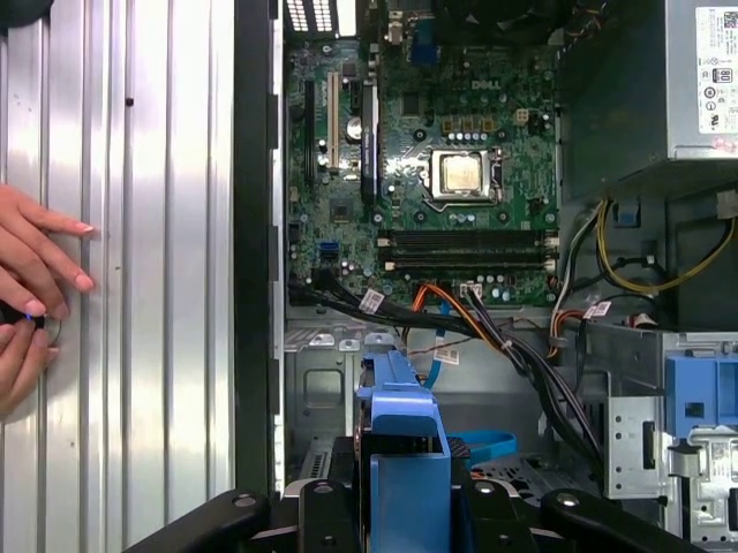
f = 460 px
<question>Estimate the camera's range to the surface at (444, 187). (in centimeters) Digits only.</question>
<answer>41.5</answer>
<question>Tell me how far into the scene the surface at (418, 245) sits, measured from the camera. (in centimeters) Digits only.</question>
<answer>41.0</answer>
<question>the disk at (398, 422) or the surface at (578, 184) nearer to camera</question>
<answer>disk at (398, 422)</answer>
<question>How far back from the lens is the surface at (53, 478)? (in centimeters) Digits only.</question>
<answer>42.6</answer>
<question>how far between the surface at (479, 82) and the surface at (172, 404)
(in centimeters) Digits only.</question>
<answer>41.6</answer>
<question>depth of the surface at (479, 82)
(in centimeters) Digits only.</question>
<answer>41.9</answer>
